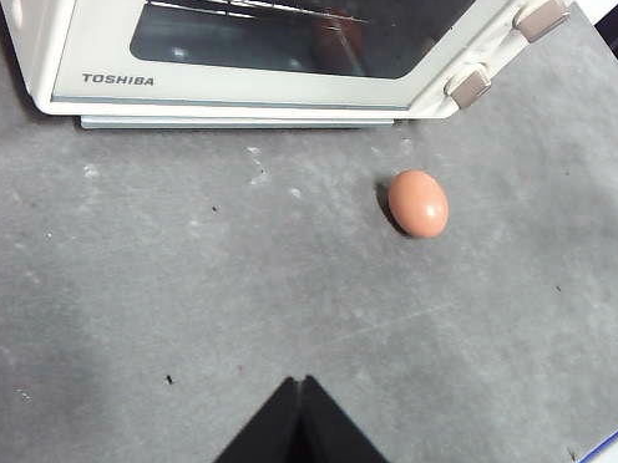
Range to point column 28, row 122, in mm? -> 342mm
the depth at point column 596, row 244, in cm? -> 62.2cm
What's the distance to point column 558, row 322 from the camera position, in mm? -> 515mm
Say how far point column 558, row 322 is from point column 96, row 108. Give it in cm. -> 42.4cm
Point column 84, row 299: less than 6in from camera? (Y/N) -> N
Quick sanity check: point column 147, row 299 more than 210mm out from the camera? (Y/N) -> Y
